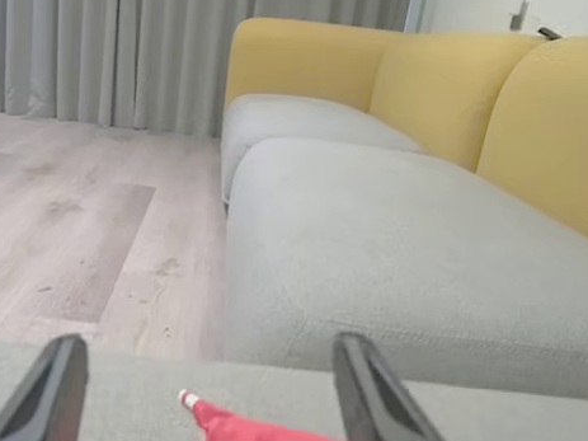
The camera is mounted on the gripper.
Tell me the distance from the viewpoint to point (113,158). Roughly is fine.
Answer: I'd estimate 270 cm.
Estimate how far from the lens point (343,182) is. Roughly is fine.
Answer: It's roughly 110 cm from the lens.
Estimate the camera's range to point (323,43). Roughly is fine.
Answer: Roughly 282 cm.
Camera distance of point (112,240)? Roughly is fine.
Answer: It's 169 cm away.
How far away from the viewer does point (398,268) sit? Roughly is fine.
Answer: Approximately 71 cm.
